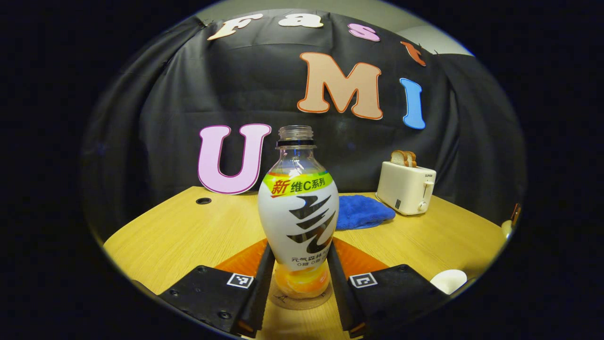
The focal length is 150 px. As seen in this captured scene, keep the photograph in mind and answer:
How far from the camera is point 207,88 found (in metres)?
0.419

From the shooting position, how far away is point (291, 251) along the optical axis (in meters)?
0.087

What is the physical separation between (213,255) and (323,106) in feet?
1.886

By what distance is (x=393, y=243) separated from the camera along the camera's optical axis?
0.799 ft

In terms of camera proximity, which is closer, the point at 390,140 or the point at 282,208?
the point at 282,208

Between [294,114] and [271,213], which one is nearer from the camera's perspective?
[271,213]

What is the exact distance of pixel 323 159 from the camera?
54.9cm

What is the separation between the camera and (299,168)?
8.7cm

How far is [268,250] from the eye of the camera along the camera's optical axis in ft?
0.334

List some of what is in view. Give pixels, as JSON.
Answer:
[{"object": "clear round coaster", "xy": [302, 301]}, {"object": "uncapped water bottle", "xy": [298, 222]}, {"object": "white rounded teacup", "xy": [448, 280]}]

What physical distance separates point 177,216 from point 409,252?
552 millimetres

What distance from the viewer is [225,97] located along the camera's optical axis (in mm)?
447

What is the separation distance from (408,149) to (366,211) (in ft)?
1.557

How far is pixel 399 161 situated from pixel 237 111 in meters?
0.601

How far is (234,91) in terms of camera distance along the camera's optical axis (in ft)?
1.462

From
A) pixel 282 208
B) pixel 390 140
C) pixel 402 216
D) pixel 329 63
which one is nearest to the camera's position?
pixel 282 208

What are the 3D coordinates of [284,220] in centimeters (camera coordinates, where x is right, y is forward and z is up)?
(-0.9, 8.0, -3.0)

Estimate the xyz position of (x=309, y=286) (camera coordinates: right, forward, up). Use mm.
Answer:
(8, 98, -116)
